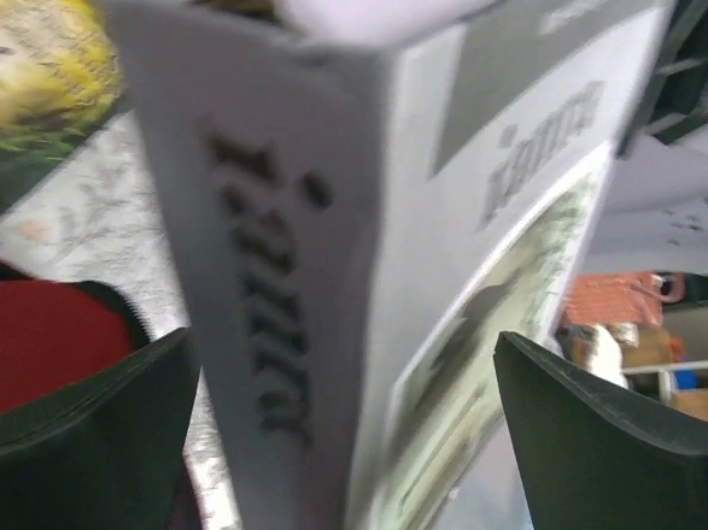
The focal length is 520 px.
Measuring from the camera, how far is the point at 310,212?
0.235 ft

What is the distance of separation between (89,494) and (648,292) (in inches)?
47.36

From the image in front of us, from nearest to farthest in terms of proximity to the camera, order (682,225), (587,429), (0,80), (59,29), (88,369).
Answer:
(587,429) < (88,369) < (0,80) < (59,29) < (682,225)

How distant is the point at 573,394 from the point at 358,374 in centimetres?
4.2

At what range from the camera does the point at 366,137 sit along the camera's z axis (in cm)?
6.2

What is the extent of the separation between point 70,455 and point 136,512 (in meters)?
0.032

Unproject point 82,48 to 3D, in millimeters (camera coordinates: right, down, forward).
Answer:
(-196, -156, 375)

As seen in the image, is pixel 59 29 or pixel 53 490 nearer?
pixel 53 490

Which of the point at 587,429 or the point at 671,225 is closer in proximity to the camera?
the point at 587,429

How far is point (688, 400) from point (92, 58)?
4117mm

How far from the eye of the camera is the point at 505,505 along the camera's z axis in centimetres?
75.5

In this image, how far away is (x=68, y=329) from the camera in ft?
0.692

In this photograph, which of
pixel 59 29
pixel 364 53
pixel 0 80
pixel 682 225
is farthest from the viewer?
pixel 682 225

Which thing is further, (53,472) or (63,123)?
(63,123)

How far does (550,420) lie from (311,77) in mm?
84

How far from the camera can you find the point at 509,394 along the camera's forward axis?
13.3 cm

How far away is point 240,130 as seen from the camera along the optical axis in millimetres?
70

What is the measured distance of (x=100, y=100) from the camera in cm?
37.8

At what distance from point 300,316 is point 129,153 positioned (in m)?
0.370

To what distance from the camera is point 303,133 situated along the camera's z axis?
0.215 feet

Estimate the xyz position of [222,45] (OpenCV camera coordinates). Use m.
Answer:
(-0.016, -0.027, 0.064)

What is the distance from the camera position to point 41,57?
0.350m

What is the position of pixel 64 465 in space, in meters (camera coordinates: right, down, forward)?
(-0.044, 0.031, 0.079)
